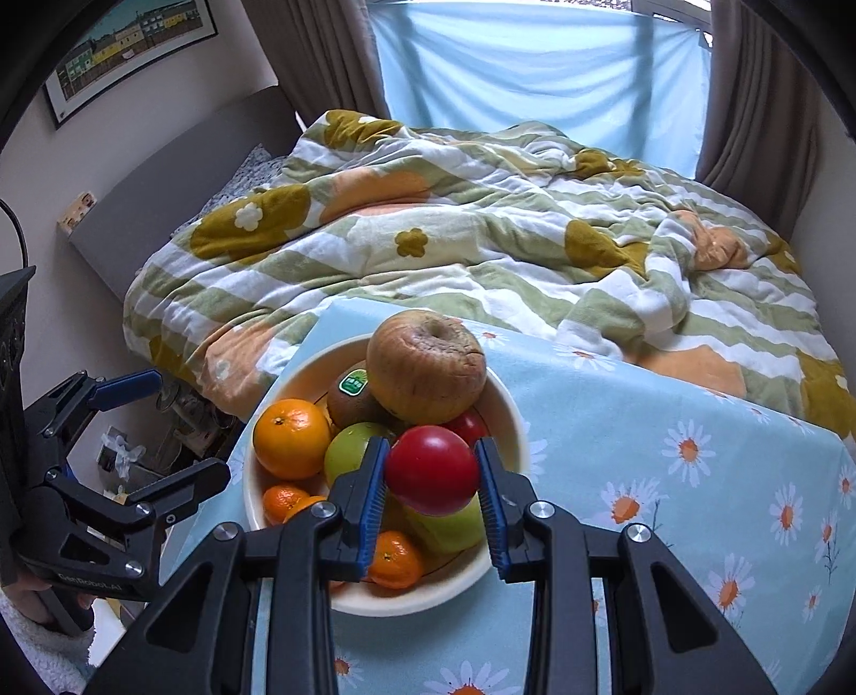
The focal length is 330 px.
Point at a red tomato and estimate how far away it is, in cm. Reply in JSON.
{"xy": [432, 469], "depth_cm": 9.9}
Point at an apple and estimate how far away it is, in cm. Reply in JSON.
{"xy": [346, 452], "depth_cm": 18.3}
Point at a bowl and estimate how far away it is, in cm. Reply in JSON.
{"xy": [310, 379], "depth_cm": 25.2}
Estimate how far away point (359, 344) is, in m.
0.253
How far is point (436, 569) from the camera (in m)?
0.176
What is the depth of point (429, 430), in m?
0.111
